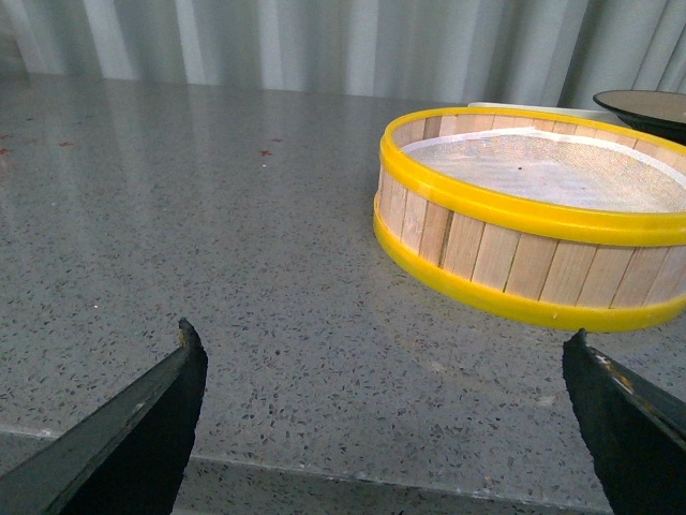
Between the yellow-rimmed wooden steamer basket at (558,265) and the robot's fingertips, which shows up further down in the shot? The robot's fingertips
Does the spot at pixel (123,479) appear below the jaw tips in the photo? Yes
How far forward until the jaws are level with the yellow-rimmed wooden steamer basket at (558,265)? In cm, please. 10.3 cm
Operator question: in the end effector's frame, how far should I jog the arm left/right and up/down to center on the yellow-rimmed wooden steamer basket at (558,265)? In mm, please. Right by 98 mm; down by 36 mm
